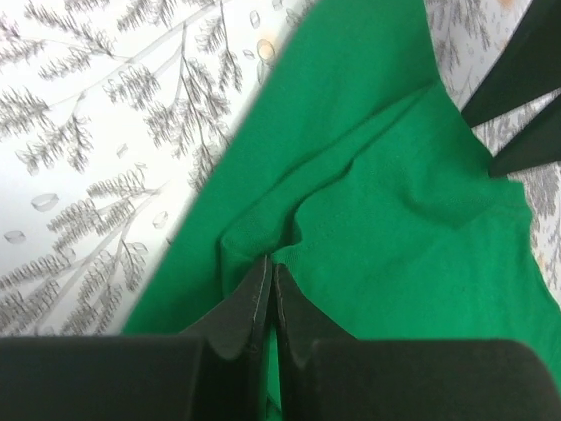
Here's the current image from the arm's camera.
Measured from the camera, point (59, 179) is 12.1 centimeters away.
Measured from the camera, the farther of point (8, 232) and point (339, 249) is point (339, 249).
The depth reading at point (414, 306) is 21.9 centimeters.
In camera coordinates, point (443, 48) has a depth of 25.5 centimeters.
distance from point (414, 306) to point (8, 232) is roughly 19.4 centimeters
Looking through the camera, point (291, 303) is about 9.9 centimeters away.
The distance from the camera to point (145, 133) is 13.8 centimeters.
